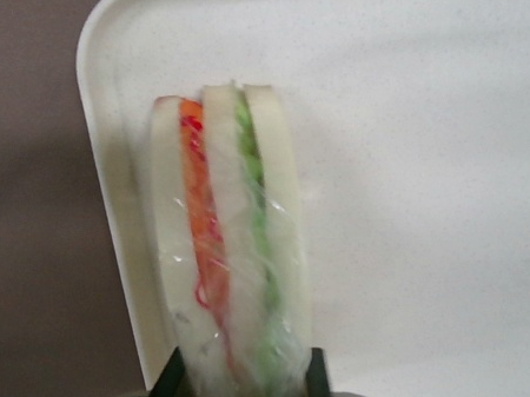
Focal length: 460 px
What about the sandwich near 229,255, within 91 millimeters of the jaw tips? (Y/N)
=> Y
